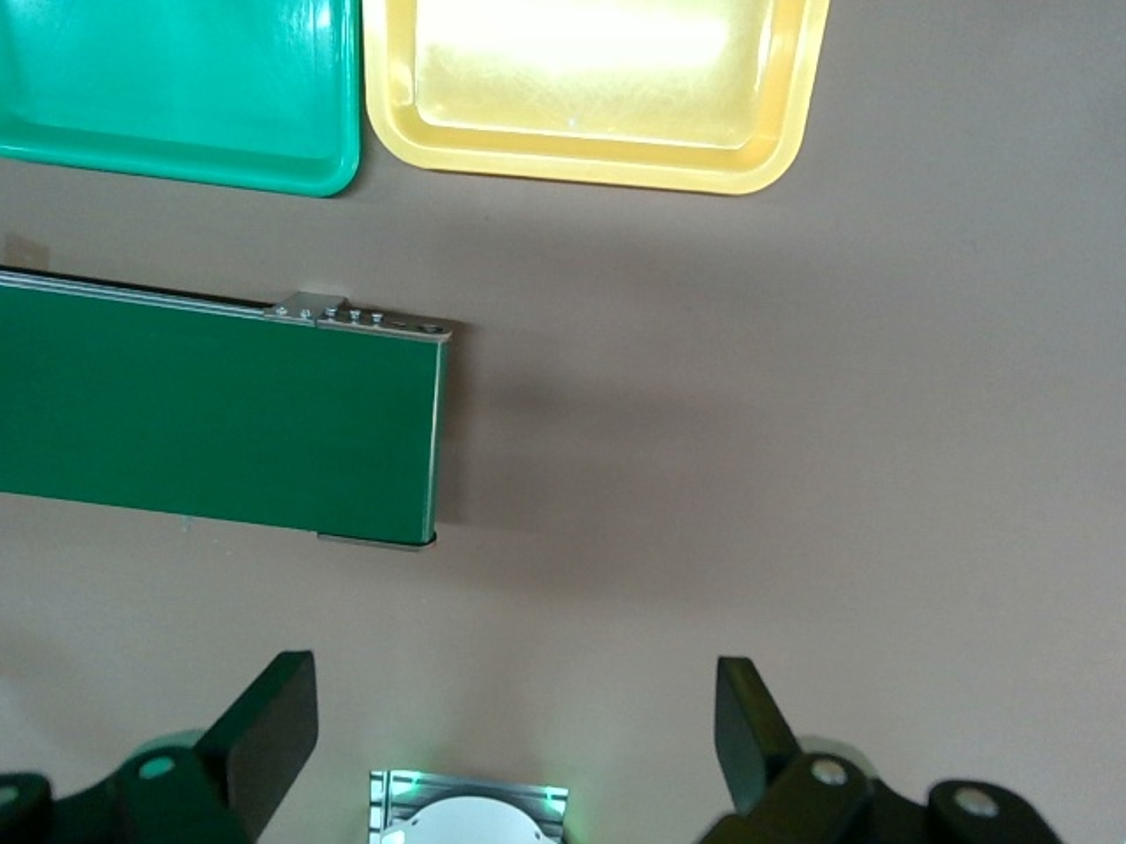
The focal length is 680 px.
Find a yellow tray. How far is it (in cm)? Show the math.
Pixel: (681, 95)
Edges: (366, 96), (810, 96)
Span in the image = 810 − 366 = 444 px
Real span ≈ 26.5 cm
Distance = focal length × real span ÷ span in the image = 680 × 26.5 ÷ 444 = 40.6 cm
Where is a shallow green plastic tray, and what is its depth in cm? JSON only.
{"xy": [224, 92], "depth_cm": 43.1}
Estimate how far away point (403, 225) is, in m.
0.464
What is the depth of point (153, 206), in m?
0.461
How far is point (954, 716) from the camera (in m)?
0.629
